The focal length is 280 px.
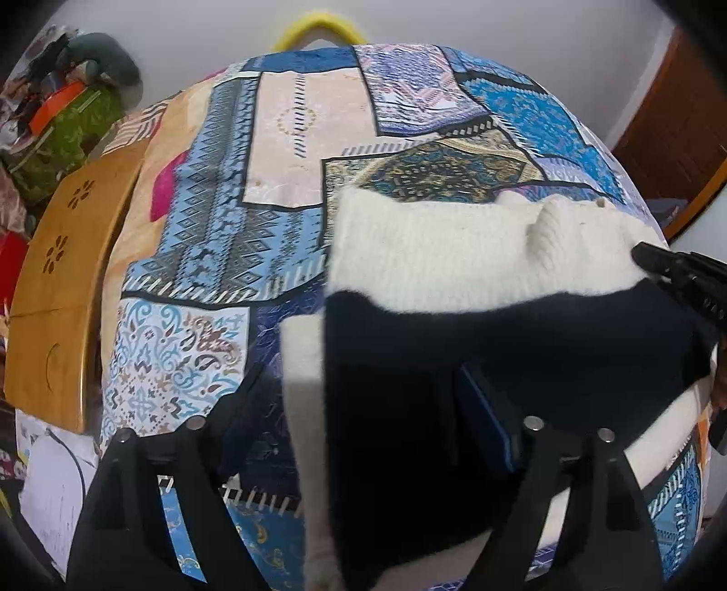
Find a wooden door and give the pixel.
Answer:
(672,127)

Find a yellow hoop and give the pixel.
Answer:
[316, 22]

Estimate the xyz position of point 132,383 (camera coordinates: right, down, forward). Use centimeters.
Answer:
(-16.2, 6.3, 13.7)

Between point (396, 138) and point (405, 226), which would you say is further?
point (396, 138)

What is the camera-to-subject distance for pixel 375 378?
0.349 feet

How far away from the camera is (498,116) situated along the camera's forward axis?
11.68 inches

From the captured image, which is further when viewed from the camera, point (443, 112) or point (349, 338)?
point (443, 112)

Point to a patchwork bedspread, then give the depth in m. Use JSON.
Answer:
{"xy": [282, 150], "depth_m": 0.309}

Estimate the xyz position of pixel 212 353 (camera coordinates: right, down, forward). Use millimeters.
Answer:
(-104, 41, 170)

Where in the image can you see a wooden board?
[59, 291]

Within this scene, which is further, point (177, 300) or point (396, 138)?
point (396, 138)

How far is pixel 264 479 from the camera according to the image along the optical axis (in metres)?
0.129

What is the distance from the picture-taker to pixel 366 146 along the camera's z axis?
324 mm

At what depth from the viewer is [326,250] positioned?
0.201 metres

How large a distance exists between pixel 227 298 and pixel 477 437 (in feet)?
0.633

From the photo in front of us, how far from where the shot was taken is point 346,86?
344mm

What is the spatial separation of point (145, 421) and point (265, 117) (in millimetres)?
383

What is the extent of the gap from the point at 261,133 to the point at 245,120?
0.125 feet

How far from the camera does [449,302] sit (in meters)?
0.123

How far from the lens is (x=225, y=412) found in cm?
7.5

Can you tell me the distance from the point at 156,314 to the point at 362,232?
16.6 centimetres
